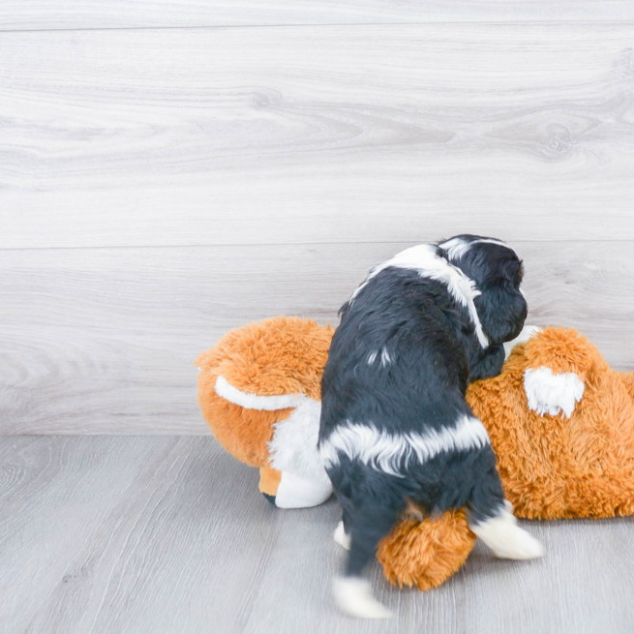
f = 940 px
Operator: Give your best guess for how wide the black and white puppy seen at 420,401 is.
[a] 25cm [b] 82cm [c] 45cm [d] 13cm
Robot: d
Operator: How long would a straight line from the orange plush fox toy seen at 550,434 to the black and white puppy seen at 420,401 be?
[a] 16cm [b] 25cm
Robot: a
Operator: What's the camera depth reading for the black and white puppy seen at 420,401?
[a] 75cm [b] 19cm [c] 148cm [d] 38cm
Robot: a
